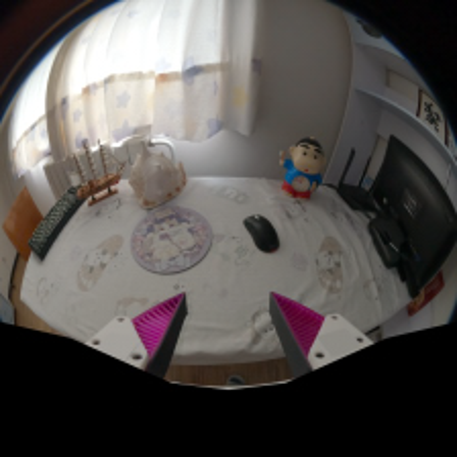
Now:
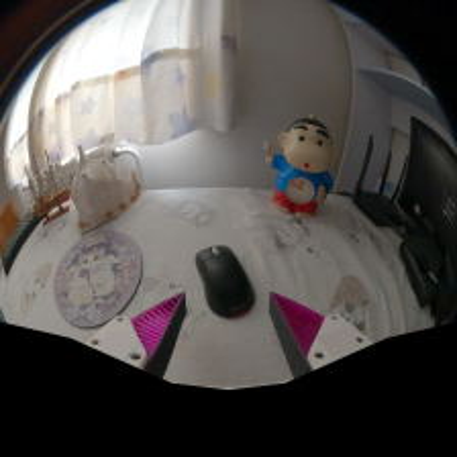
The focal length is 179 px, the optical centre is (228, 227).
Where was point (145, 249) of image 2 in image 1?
[209, 218]
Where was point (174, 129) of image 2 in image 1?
[209, 130]
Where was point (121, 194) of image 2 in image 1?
[177, 180]
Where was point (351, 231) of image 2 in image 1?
[333, 211]
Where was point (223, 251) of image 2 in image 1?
[261, 217]
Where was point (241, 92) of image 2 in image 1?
[259, 103]
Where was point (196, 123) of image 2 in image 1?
[223, 124]
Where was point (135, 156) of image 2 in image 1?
[170, 147]
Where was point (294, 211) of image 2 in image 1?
[296, 196]
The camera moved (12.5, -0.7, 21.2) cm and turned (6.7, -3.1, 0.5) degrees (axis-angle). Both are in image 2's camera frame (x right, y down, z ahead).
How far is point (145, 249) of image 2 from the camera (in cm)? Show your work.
In image 1: (209, 218)
Lens distortion: too large to triangulate
Depth by eye ~ 30.4 cm
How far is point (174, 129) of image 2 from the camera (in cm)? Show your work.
In image 1: (209, 130)
Lens distortion: too large to triangulate
Depth by eye ~ 47.0 cm
